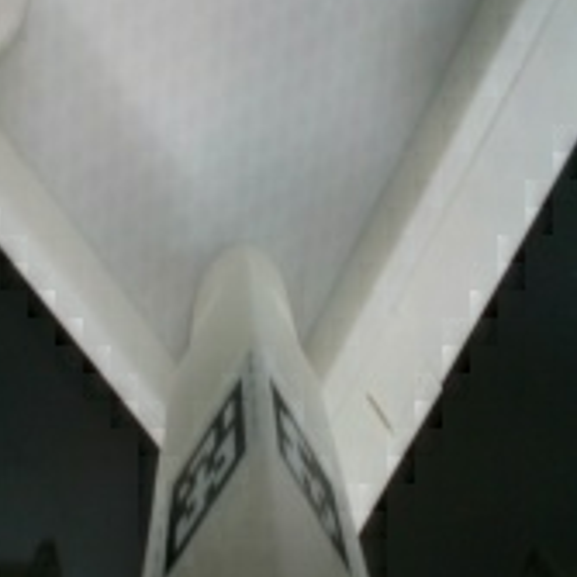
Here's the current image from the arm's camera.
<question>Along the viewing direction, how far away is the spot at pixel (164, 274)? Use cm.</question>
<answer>17.8 cm.</answer>
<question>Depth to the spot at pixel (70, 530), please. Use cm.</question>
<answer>19.0 cm.</answer>
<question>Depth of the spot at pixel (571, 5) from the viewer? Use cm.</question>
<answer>15.4 cm.</answer>
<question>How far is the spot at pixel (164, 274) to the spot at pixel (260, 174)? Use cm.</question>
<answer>3.7 cm.</answer>
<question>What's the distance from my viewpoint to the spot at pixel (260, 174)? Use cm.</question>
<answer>17.7 cm.</answer>
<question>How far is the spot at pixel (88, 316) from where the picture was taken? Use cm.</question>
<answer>15.1 cm.</answer>
